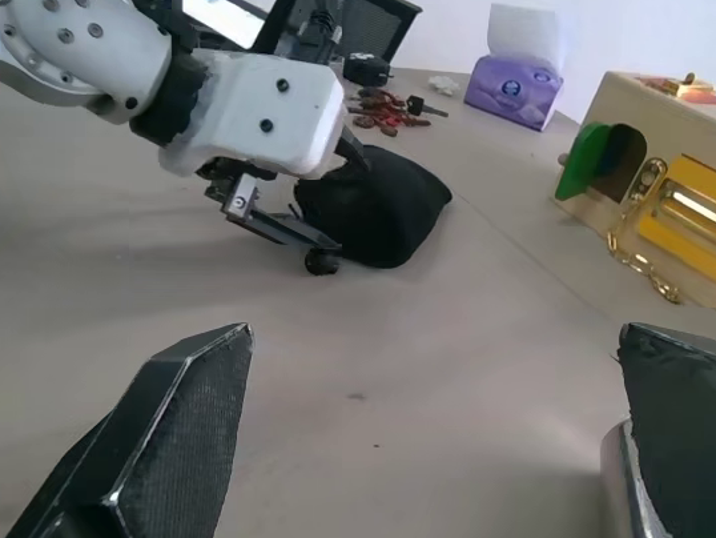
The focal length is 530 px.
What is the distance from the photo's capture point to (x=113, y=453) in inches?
2.39

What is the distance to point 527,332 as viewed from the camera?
33.6 centimetres

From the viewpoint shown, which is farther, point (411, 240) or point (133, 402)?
point (411, 240)

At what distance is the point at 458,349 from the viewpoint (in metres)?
0.31

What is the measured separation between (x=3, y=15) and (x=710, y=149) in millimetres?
439

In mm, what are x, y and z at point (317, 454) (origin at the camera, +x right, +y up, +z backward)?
(-18, -83, -232)

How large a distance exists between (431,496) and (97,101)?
238mm

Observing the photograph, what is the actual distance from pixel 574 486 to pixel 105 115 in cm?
28.9

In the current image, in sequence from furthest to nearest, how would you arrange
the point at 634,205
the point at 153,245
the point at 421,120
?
the point at 421,120, the point at 634,205, the point at 153,245

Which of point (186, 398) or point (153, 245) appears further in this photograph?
point (153, 245)

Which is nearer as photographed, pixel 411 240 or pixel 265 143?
pixel 265 143

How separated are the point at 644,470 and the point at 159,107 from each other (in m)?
0.25

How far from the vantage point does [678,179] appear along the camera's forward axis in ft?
1.31

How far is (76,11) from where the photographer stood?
229 mm

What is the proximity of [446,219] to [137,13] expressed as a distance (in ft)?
0.88

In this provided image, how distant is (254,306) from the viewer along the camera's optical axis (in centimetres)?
30.1

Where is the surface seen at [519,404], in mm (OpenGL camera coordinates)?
(89, -75, -282)

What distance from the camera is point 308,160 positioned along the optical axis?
0.24 m

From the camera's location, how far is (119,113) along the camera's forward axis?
0.25 metres

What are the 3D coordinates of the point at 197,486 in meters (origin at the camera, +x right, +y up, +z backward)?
(-0.022, -0.031, -0.073)

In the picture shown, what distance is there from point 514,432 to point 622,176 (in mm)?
280

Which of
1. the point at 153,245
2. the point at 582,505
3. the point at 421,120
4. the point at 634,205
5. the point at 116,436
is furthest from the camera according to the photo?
the point at 421,120

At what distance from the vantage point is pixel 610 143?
0.44 meters
